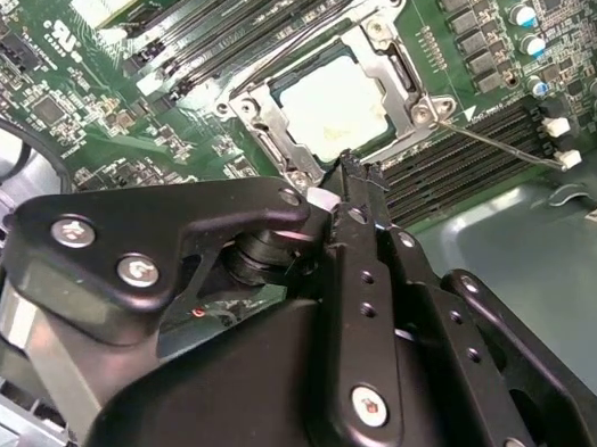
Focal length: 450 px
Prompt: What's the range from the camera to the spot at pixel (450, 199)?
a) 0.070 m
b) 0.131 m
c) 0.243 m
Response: c

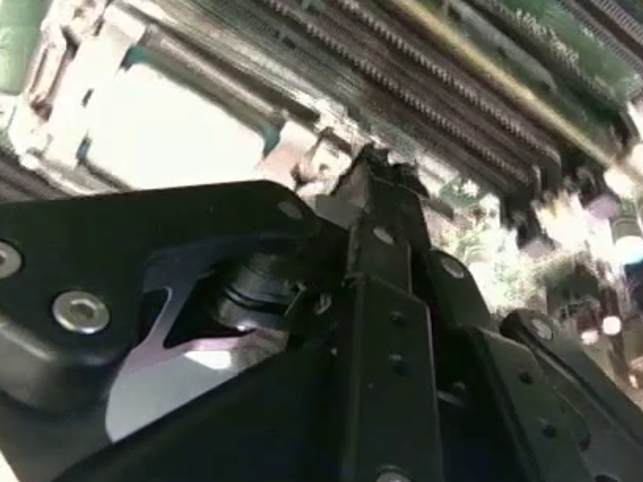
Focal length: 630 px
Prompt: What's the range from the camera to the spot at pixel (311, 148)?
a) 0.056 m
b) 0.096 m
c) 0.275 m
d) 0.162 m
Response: d

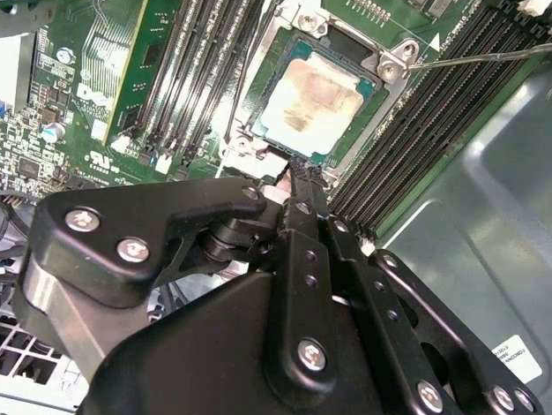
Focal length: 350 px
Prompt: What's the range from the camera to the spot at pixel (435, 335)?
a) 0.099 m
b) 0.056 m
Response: a

